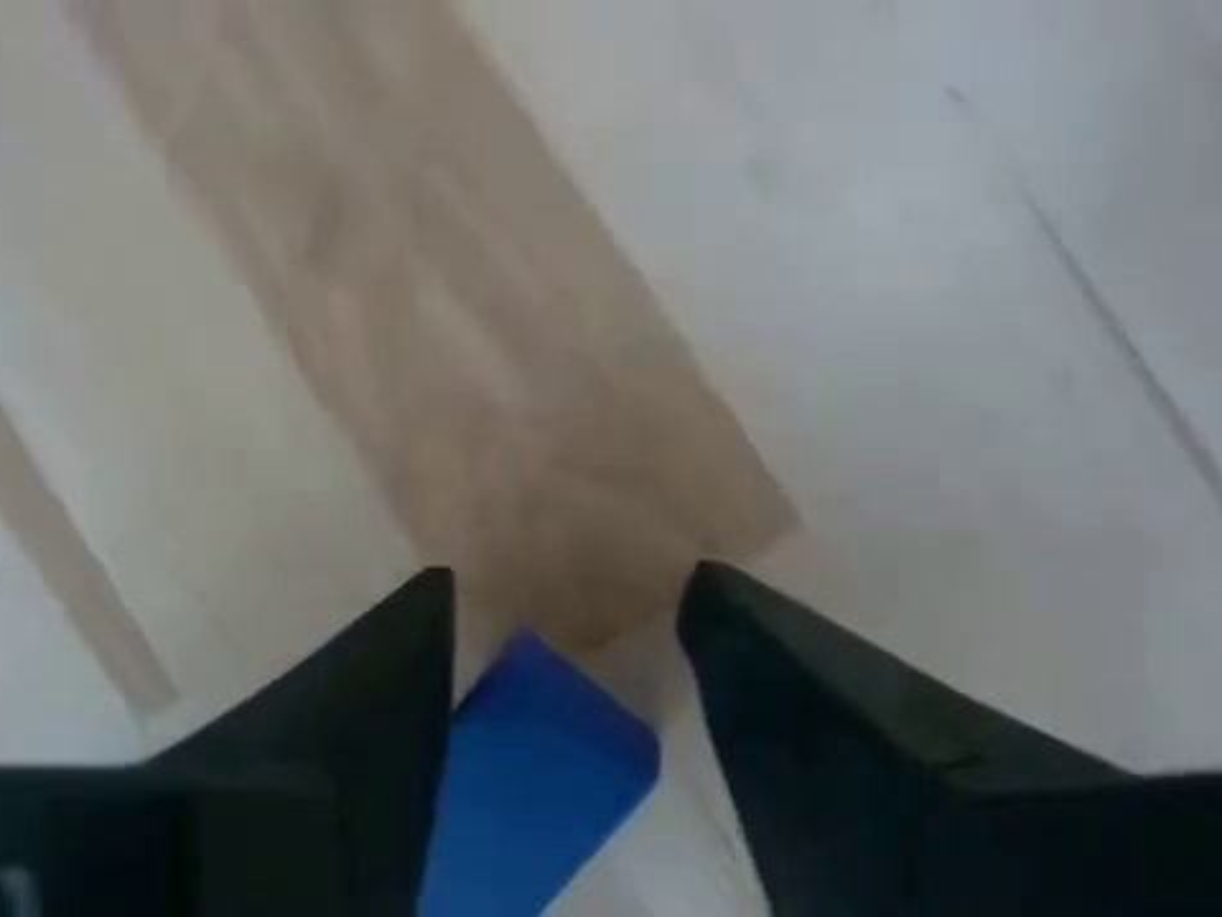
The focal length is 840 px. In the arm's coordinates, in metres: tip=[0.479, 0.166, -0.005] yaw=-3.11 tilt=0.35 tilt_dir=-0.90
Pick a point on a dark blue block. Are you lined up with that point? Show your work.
Dark blue block: pixel (543, 750)
Spot straight below the gripper: (584, 606)
Gap right in the image ≈ -0.002 m
Gap up in the image ≈ -0.014 m
Image right, in the arm's axes = (cos(yaw), sin(yaw)) = (cos(-3.11), sin(-3.11)) = (-1.000, -0.032)
Image up, in the arm's axes = (-sin(yaw), cos(yaw)) = (0.032, -1.000)
Move = gap right × image right + gap up × image up = -0.002 × (-1.000, -0.032) + (-0.014) × (0.032, -1.000) = (0.002, 0.014) m
Goal = tip + move = (0.479, 0.166) + (0.002, 0.014) = (0.481, 0.180) m
Distance to move = √(0.002² + 0.014²) = 0.014 m
Lined up (within 0.02 m)? 0.014 < 0.02, so yes
